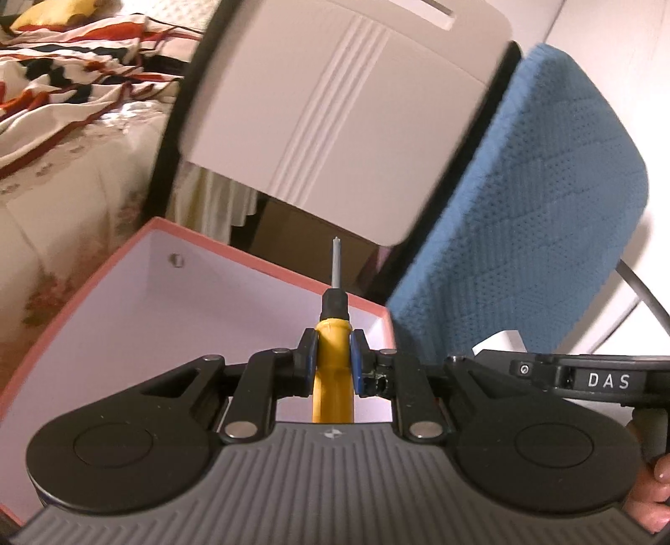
depth reading for the pink-rimmed box seen at [258, 263] - 34.9 centimeters
the spot at [220, 190] observed depth - 67.7 centimeters
3D dist the spot at [387, 365] to the spot at [284, 369] - 3.5 centimeters
est. distance the screwdriver seen at [333, 336] to the spot at [406, 220] - 25.1 centimeters
